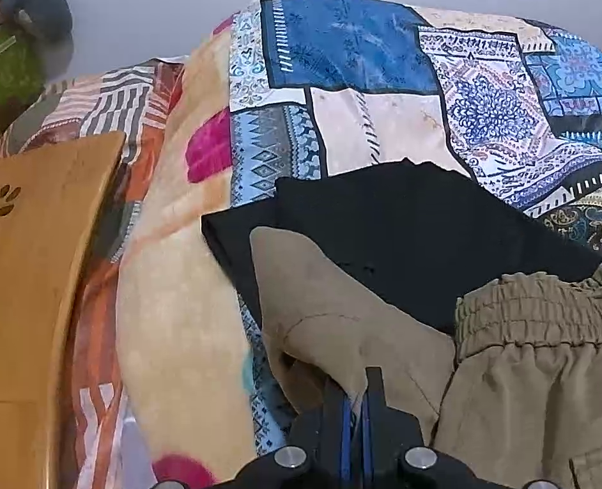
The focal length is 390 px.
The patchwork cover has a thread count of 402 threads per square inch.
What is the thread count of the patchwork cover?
The patchwork cover has a thread count of 402 threads per square inch.
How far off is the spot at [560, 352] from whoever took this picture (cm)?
14.3 centimetres.
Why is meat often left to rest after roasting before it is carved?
Resting helps the meat hold on to its juices when it is cut.
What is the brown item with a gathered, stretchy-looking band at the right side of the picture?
A piece of clothing
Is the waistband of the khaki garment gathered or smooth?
Gathered
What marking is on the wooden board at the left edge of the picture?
A dark paw print
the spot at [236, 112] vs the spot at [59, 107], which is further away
The spot at [59, 107].
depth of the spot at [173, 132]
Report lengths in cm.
46.7 centimetres.
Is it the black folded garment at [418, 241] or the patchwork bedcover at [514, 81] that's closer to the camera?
The black folded garment.
